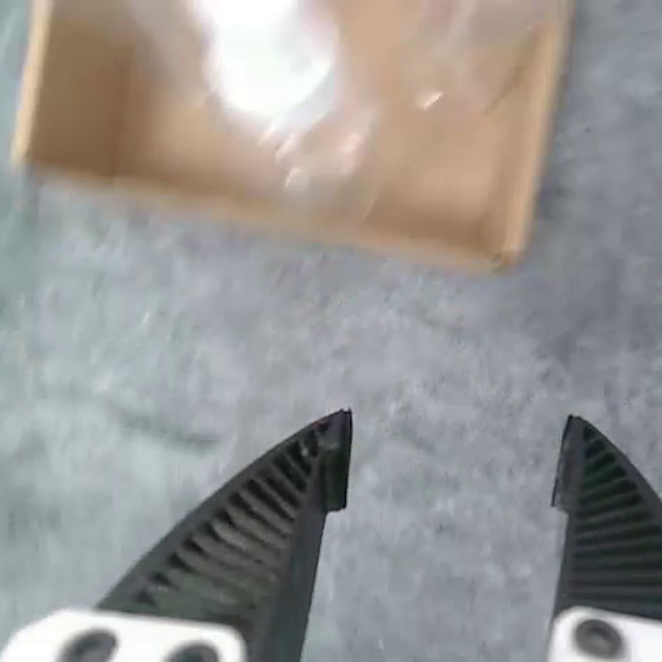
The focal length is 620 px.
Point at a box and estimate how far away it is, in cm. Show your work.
Pixel: (517, 207)
Edge pixels: (25, 67), (548, 138)
Apparent size = sqrt((548 - 25)**2 + (138 - 67)**2) = 528 px
Actual size ~ 17.1 cm
Depth = focal length * actual size / apparent size = 620 * 17.1 / 528 = 20.1 cm
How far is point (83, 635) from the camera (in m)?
0.071
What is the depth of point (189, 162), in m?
0.240
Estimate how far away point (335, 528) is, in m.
0.236
